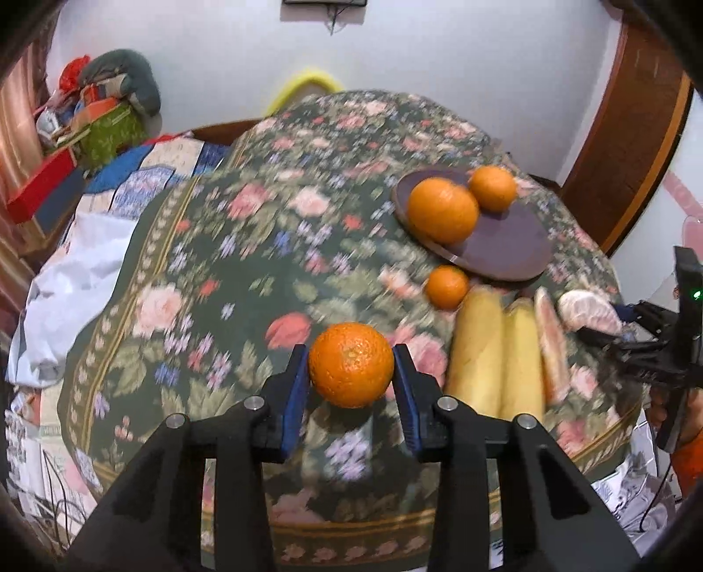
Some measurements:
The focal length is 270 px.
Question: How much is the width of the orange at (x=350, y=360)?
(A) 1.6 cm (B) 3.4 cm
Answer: B

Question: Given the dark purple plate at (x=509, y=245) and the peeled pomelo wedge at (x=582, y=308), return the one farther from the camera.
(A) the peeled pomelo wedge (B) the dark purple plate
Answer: B

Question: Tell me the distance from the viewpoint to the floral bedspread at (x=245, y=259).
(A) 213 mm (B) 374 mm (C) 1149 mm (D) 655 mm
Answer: A

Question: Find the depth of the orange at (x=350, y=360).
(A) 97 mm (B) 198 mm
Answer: A

